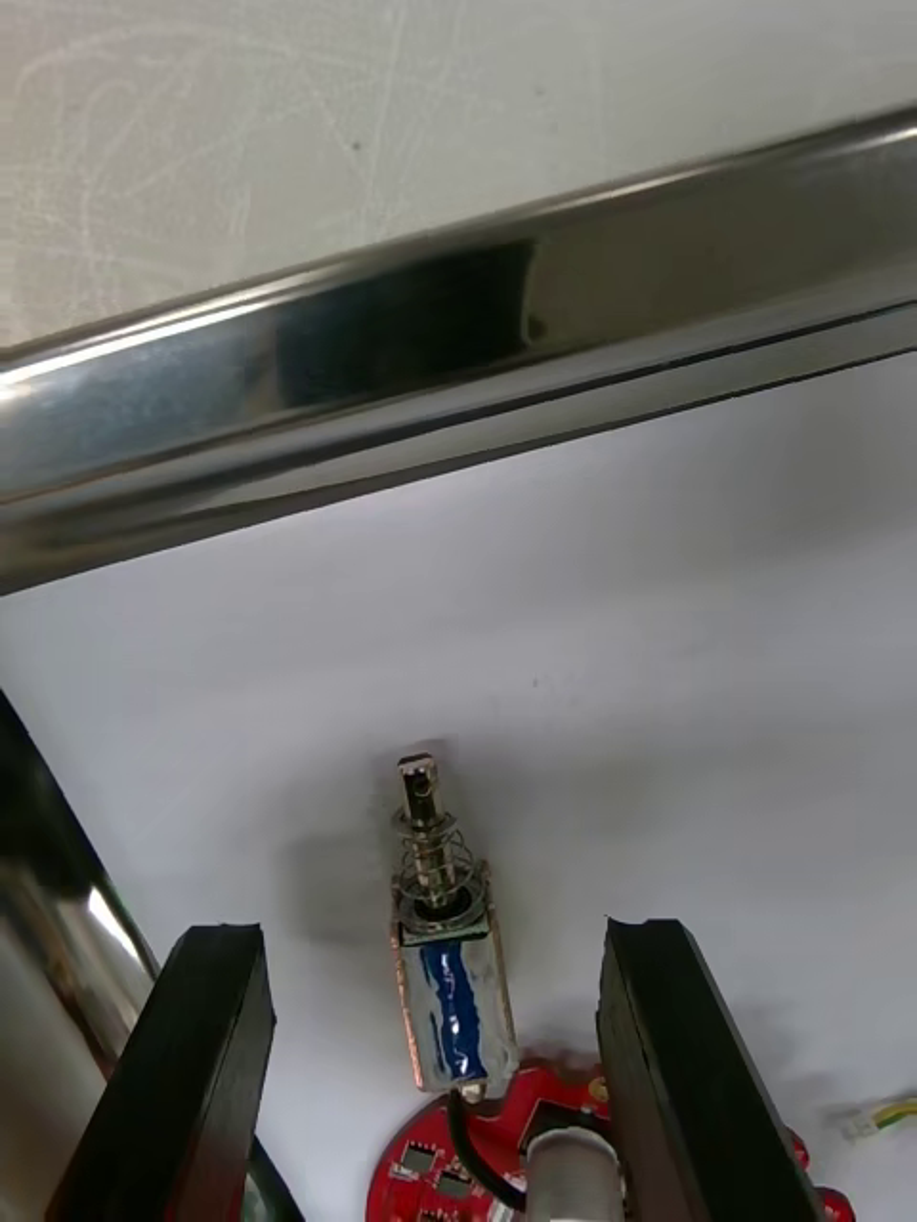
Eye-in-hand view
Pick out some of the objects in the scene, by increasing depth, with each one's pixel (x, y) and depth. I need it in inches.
chrome metal frame: [614, 306], 2.6 in
small metal solenoid: [446, 940], 4.2 in
chrome metal frame: [60, 907], 4.5 in
gray metal cylinder: [574, 1175], 4.8 in
red circuit board: [419, 1179], 5.5 in

